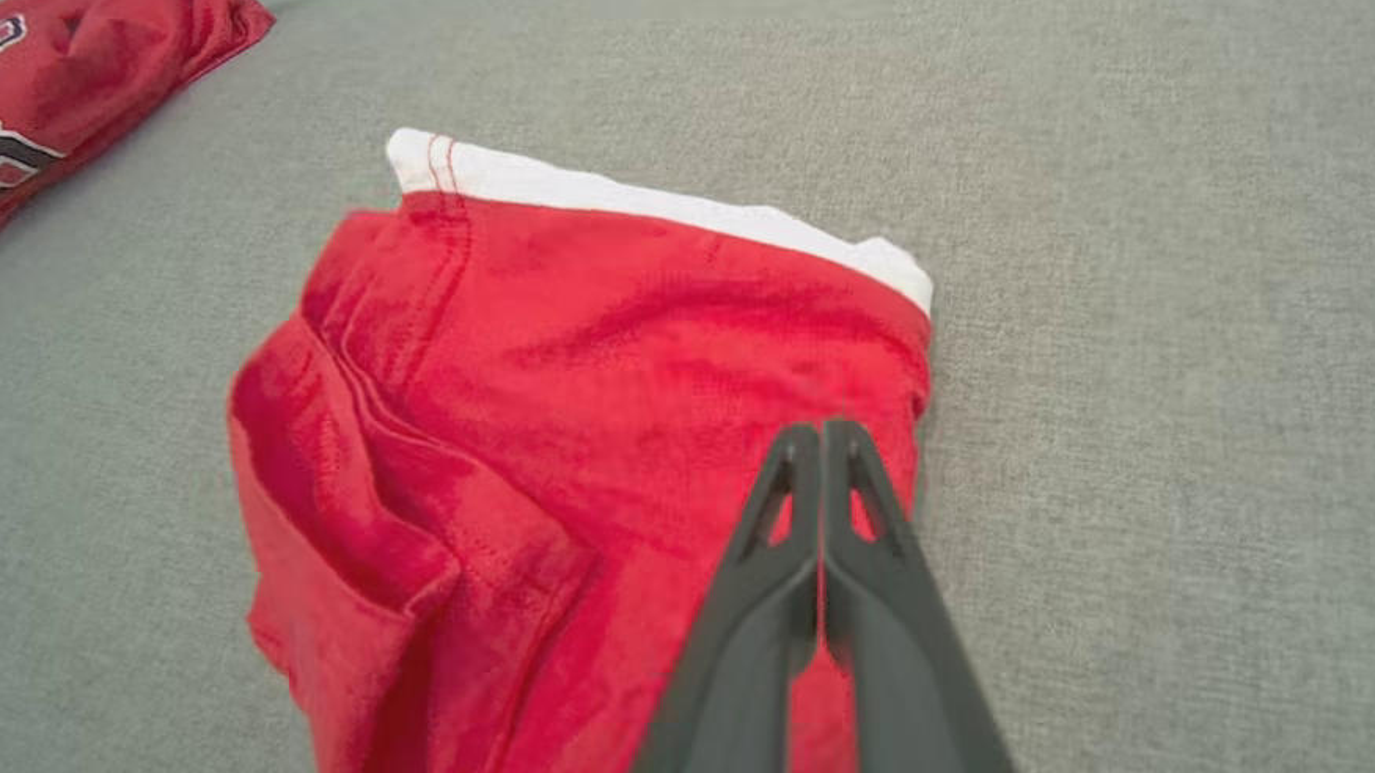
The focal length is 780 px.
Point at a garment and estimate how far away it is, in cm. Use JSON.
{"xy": [522, 388], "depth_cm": 19.2}
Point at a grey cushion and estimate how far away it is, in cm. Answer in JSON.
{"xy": [1333, 197], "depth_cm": 22.0}
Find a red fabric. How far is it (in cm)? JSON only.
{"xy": [47, 79], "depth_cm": 34.3}
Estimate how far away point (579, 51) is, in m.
0.335
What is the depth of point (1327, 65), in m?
0.247
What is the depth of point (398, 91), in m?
0.349
